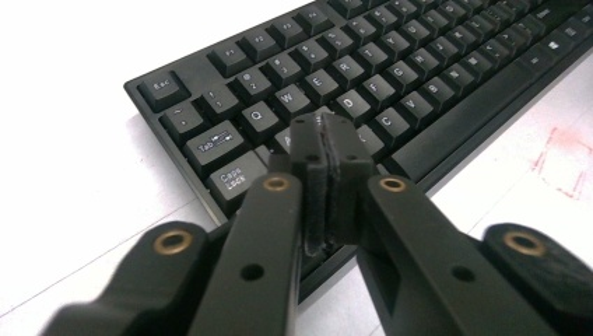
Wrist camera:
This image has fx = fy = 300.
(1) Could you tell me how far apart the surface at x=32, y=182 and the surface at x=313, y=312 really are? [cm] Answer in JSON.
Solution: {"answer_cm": 13.5}
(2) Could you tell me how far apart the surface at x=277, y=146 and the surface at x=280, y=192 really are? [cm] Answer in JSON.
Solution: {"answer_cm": 6.9}
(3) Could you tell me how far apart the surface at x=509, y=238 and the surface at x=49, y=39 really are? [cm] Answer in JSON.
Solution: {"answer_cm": 23.2}
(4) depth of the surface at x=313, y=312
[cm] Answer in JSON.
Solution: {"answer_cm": 12.3}
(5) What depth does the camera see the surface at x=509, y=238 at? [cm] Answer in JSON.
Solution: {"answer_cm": 5.9}
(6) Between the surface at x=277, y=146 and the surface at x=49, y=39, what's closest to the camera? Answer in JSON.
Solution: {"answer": "surface at x=277, y=146"}
